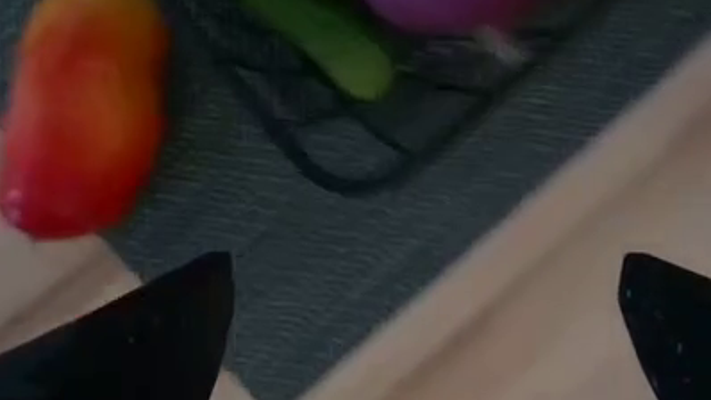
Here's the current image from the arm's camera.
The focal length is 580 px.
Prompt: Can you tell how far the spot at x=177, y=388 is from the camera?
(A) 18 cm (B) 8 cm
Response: (B) 8 cm

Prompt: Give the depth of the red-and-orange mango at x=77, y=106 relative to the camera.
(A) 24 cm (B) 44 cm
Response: (A) 24 cm

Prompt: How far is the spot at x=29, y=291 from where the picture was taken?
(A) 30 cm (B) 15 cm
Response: (A) 30 cm

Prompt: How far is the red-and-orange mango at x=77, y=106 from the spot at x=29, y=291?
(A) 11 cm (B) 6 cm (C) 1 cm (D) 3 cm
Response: (A) 11 cm

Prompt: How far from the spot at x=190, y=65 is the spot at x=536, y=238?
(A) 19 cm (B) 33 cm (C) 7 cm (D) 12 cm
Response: (A) 19 cm

